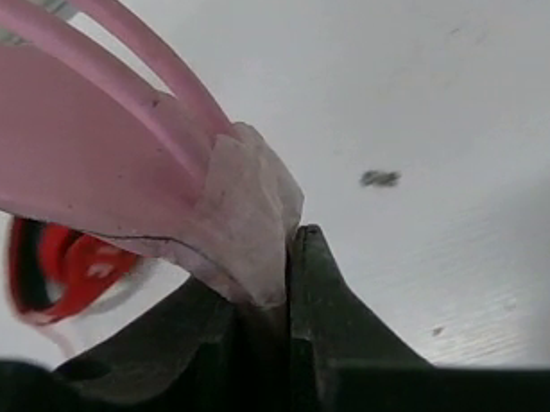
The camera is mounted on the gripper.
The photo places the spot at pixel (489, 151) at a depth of 43.6 cm.
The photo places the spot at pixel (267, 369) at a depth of 7.6 cm.
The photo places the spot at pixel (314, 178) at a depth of 52.2 cm.
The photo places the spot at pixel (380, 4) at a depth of 49.9 cm.
